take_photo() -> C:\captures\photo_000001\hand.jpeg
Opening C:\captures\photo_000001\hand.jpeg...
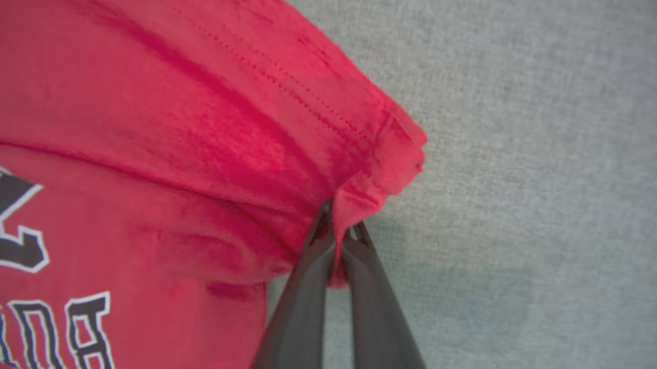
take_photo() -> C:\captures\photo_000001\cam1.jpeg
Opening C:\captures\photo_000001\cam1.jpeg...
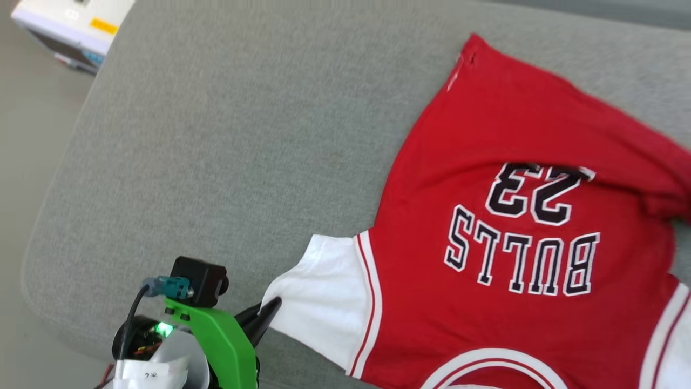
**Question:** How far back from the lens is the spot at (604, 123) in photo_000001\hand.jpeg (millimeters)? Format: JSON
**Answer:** {"estimate_mm": 92}

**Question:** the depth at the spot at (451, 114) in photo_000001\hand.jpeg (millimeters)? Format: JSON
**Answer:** {"estimate_mm": 92}

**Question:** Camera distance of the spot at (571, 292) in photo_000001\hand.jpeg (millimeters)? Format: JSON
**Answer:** {"estimate_mm": 107}

